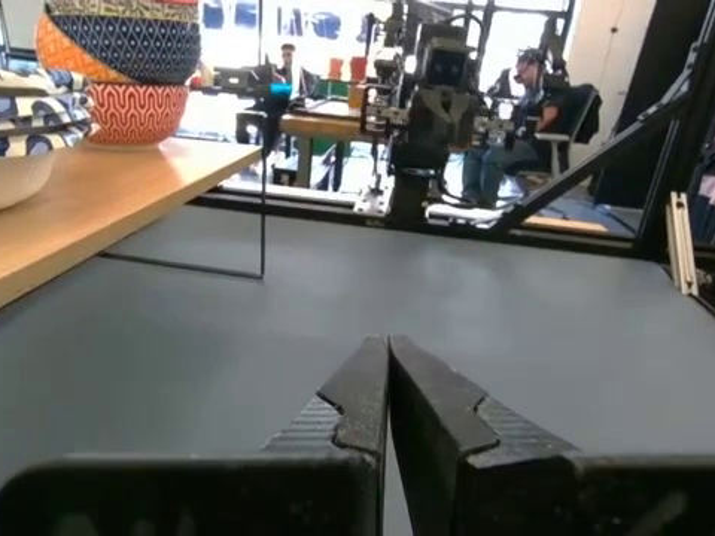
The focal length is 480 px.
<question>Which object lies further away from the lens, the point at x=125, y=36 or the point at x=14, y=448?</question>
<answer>The point at x=125, y=36.</answer>
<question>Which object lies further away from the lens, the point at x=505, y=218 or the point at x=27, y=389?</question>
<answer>The point at x=505, y=218.</answer>
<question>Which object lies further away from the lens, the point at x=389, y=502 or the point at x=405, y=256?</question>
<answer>The point at x=405, y=256.</answer>
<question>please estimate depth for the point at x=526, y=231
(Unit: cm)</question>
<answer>About 76.1 centimeters.</answer>
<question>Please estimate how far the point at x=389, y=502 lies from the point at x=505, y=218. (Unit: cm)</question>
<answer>About 55.4 centimeters.</answer>
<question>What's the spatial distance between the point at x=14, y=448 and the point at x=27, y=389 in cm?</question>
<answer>About 6.4 centimeters.</answer>
